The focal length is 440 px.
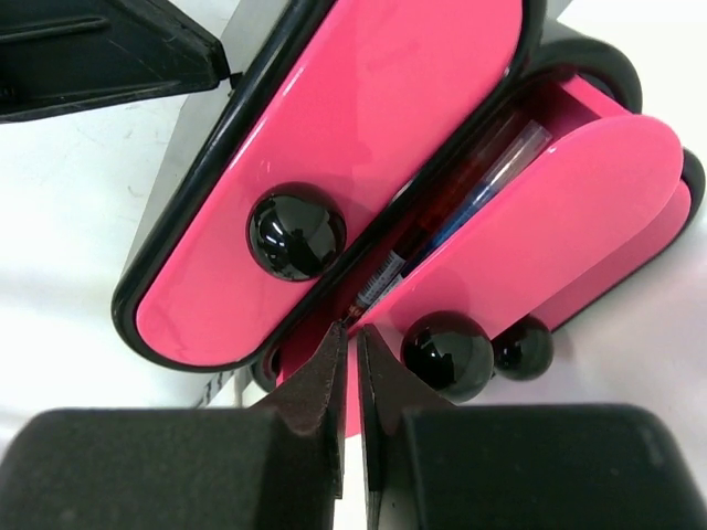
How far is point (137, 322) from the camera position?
6.48 inches

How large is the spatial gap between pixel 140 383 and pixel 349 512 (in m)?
0.40

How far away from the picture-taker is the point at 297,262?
0.13 meters

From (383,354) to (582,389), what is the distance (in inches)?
5.19

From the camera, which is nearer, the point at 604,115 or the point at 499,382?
the point at 604,115

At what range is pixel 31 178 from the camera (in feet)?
1.26

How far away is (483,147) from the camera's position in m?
0.14

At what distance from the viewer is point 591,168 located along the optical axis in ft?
0.40

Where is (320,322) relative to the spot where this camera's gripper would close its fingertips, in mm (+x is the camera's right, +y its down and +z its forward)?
(-15, 1, 41)

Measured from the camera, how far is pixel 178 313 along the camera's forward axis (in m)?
0.16

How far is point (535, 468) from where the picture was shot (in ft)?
0.10

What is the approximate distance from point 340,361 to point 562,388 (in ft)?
0.46

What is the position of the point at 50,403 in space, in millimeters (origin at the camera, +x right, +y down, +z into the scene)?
(-403, 173, 557)

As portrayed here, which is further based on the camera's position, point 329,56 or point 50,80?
point 50,80

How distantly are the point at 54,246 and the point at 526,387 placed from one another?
44.9 centimetres

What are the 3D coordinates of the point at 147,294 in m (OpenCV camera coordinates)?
(-0.078, 0.009, 0.157)

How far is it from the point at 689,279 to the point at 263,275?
175 millimetres

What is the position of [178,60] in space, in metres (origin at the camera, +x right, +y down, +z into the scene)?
(-0.061, -0.070, 0.142)

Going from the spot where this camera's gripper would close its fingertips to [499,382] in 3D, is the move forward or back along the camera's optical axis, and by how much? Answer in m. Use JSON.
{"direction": "forward", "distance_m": 0.083}

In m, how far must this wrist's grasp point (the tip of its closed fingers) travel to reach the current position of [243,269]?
0.04

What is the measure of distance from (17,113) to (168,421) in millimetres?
166

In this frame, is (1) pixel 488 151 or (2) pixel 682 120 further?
(2) pixel 682 120

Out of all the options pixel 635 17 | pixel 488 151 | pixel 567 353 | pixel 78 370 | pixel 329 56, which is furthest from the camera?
pixel 78 370

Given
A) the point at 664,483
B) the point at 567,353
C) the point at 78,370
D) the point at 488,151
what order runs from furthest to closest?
the point at 78,370, the point at 567,353, the point at 488,151, the point at 664,483

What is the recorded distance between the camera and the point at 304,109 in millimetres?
121

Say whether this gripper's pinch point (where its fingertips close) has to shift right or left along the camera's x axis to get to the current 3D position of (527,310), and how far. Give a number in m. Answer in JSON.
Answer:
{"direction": "right", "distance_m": 0.063}

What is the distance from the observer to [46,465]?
1.24 inches
